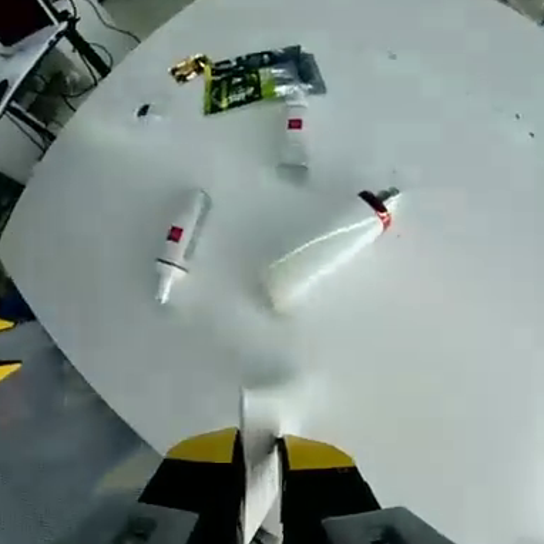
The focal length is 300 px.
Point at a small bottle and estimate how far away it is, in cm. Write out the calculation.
Location: (182, 237)
Edge pixels: (159, 301), (198, 189)
Apparent size = sqrt((198 - 159)**2 + (301 - 189)**2) = 119 px
Actual size ~ 11.8 cm
Distance from the camera = focal length * actual size / apparent size = 300 * 11.8 / 119 = 29.7 cm
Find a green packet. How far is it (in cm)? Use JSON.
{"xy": [281, 73], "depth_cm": 32.0}
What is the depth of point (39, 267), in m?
0.366
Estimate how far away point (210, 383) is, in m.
0.281
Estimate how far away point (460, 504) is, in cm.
20.1
